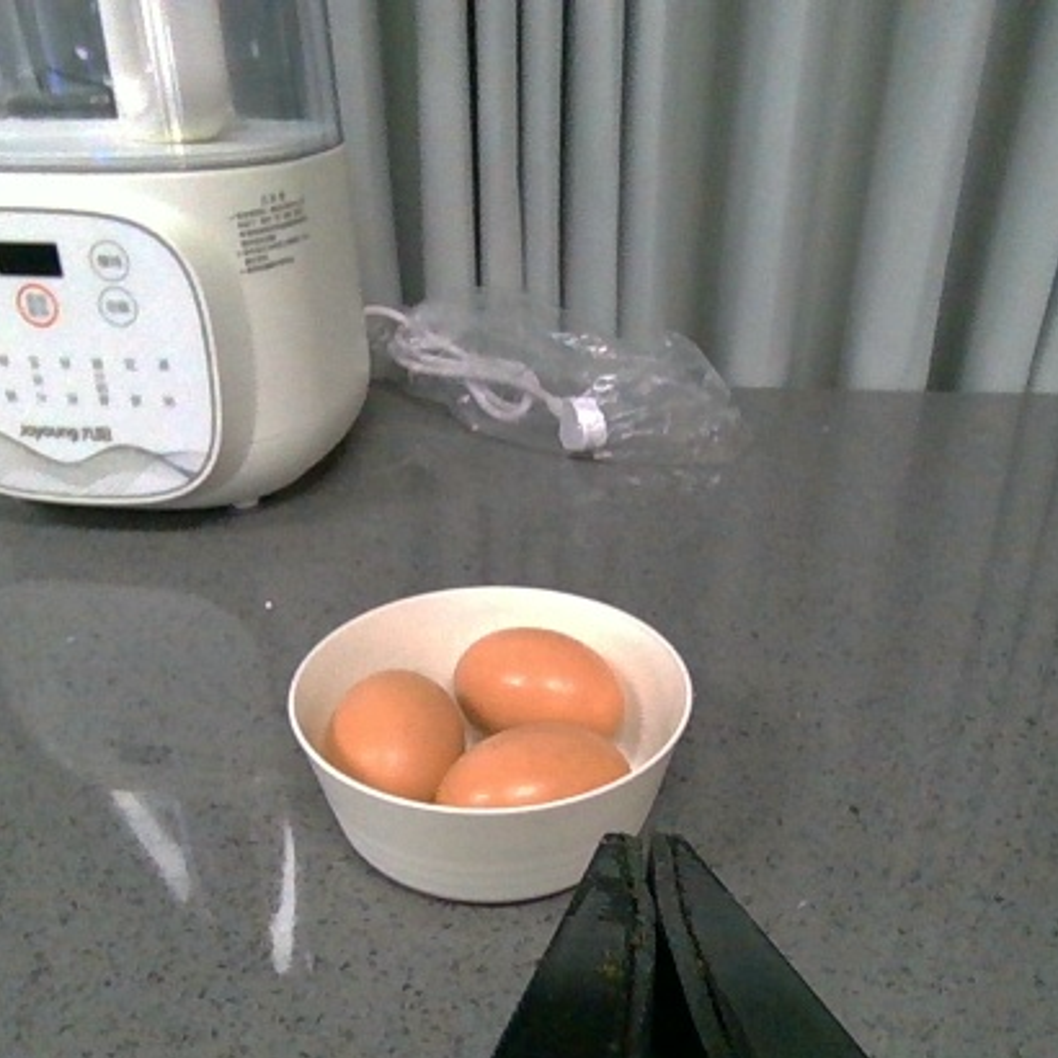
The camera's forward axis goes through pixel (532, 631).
**Find the top egg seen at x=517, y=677 in the camera frame (x right, y down, z forward) and report its coordinates in inches.**
(-0.2, 0.6, 12.8)

